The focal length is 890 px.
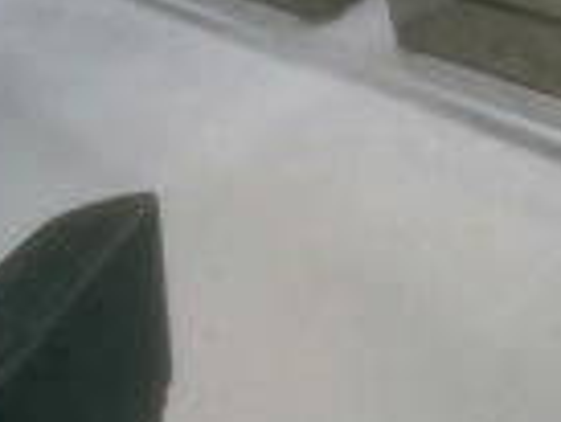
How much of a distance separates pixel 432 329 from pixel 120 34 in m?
0.22

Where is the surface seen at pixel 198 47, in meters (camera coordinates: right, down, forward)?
(-0.031, -0.065, 0.360)

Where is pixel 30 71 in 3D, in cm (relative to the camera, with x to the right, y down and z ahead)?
(-9.9, -5.7, 37.8)

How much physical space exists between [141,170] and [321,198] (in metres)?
0.07

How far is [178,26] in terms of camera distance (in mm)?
375

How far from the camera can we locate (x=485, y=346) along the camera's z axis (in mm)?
217

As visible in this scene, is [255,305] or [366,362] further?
[255,305]

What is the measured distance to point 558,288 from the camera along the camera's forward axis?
22.2 cm

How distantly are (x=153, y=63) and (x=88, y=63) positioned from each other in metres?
0.03

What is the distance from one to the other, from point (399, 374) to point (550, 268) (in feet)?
0.16

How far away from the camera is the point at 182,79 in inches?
13.54

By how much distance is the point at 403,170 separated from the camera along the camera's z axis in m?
0.27

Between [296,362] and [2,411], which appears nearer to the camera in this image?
[2,411]

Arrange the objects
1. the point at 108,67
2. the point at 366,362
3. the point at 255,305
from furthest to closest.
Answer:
1. the point at 108,67
2. the point at 255,305
3. the point at 366,362

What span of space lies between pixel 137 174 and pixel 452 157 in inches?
4.19

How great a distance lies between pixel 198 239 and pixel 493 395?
0.351 ft

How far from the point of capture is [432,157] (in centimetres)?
27.3

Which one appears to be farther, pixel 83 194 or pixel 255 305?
pixel 83 194

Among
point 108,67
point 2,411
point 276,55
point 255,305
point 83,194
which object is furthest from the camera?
point 108,67

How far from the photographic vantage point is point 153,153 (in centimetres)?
31.4

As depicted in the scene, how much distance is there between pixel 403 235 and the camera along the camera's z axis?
252 millimetres

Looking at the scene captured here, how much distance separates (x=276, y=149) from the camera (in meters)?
0.30

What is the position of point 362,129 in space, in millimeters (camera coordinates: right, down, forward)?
(28, -27, 293)
